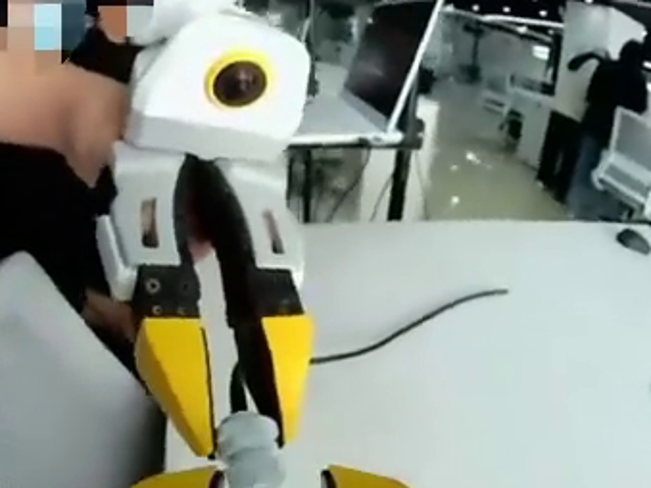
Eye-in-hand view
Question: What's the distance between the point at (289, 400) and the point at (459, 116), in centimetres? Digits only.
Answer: 506.3

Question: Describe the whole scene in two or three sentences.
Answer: A white robotic arm with yellow-tipped jaws reaches over a pale table, with a small greyish object at its tips and a thin dark cable lying nearby. Behind the table are a laptop-like screen, people in dark clothes and a bright indoor space with a shiny floor. Part of a person is also visible on the left.

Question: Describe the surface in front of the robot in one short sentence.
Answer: It is a plain, light-coloured tabletop.

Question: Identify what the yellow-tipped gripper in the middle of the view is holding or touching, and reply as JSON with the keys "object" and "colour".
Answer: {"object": "small rounded item", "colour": "grey"}

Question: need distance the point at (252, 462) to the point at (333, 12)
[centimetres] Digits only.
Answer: 470.7

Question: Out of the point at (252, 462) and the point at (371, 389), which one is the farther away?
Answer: point at (371, 389)

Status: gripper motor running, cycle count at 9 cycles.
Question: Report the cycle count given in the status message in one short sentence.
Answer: The cycle count is 9 cycles.

